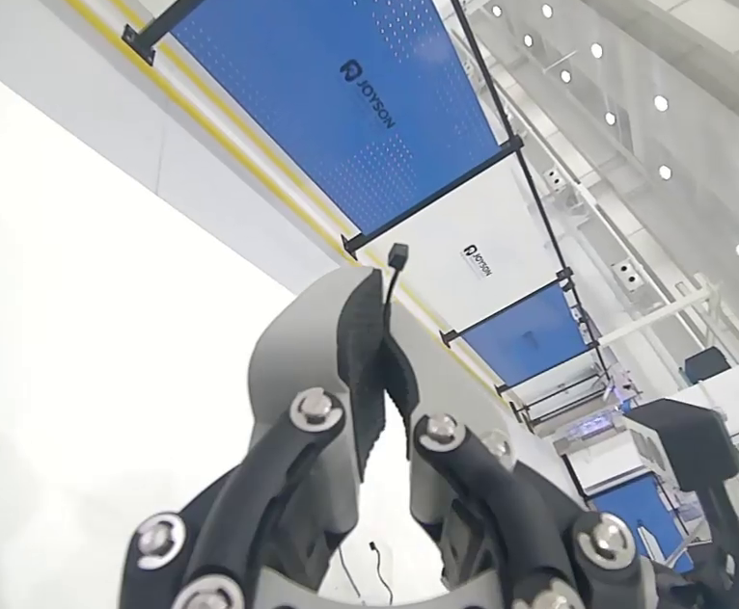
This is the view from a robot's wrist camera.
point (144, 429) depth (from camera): 0.263 m.
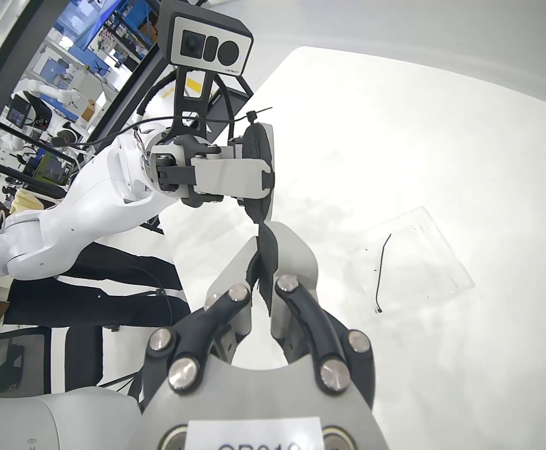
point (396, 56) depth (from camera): 1.103 m.
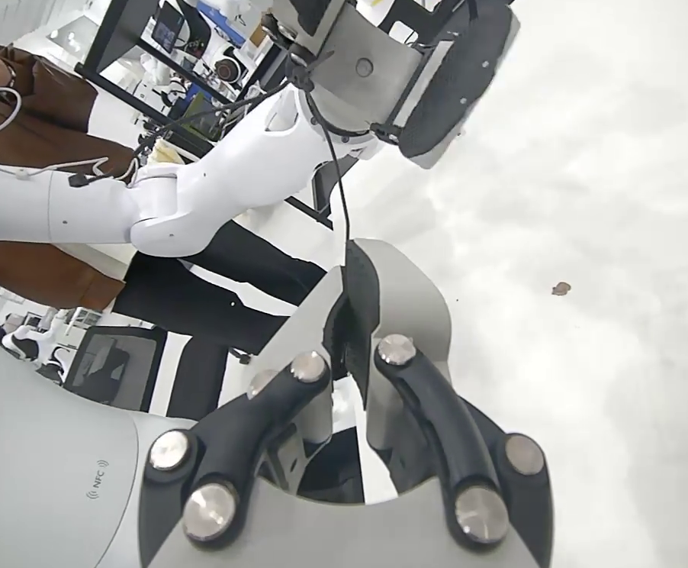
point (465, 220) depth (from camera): 0.385 m.
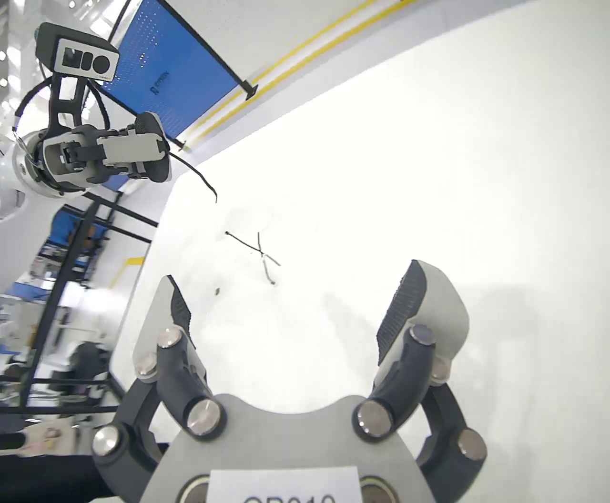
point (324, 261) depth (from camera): 0.265 m.
